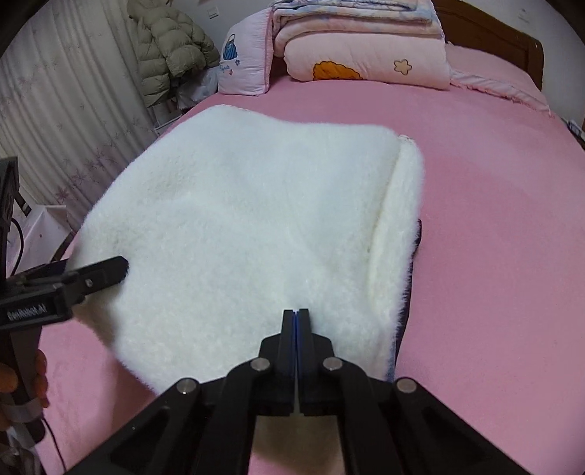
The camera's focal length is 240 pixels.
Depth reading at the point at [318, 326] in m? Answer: approximately 0.102m
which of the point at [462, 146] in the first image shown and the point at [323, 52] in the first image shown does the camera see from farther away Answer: the point at [323, 52] in the first image shown
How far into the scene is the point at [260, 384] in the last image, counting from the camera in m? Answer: approximately 0.066m
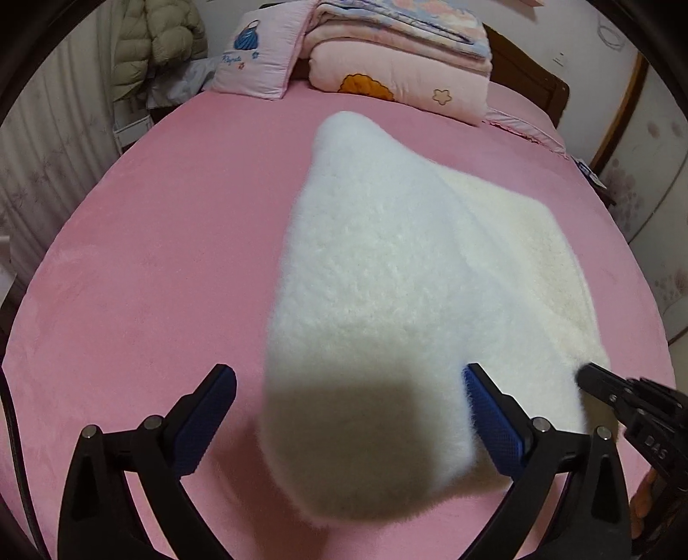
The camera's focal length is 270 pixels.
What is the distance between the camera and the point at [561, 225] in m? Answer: approximately 0.469m
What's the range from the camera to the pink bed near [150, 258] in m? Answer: approximately 0.282m
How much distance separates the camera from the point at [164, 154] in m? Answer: approximately 0.423m
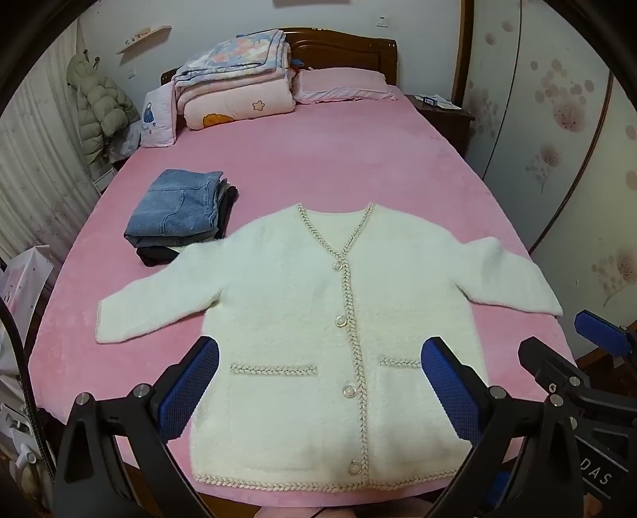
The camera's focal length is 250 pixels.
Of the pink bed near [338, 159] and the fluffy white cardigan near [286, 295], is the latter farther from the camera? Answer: no
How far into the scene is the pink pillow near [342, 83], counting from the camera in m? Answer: approximately 1.189m
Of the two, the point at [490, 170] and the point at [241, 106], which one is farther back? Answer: the point at [490, 170]
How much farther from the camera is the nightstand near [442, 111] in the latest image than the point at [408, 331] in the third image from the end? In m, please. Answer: 1.051m
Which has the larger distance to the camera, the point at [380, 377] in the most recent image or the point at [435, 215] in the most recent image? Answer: the point at [435, 215] in the most recent image
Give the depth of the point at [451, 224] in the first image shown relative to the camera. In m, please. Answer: approximately 0.271m
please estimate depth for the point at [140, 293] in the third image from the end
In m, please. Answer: approximately 0.129m
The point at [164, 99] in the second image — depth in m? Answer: approximately 0.829m
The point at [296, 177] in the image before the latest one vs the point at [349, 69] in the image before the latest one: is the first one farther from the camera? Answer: no
